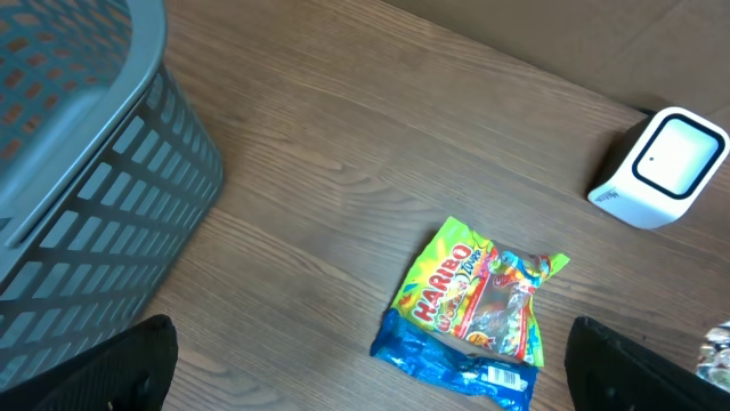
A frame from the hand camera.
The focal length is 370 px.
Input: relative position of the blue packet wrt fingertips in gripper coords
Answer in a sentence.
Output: Measured from the fingertips in the gripper frame, the blue packet lies 11.8 cm to the right, 26.7 cm down and 20.6 cm forward.
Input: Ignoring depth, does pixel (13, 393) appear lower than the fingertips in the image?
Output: Yes.
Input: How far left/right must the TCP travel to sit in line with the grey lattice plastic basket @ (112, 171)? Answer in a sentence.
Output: To be in line with the grey lattice plastic basket, the fingertips should slide 16.6 cm to the left.
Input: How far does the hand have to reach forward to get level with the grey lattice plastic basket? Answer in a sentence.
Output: In the gripper's forward direction, the gap from the tips to the grey lattice plastic basket measures 15.5 cm.
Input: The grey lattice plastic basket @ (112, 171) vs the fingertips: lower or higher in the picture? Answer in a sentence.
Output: In the picture, the grey lattice plastic basket @ (112, 171) appears higher than the fingertips.
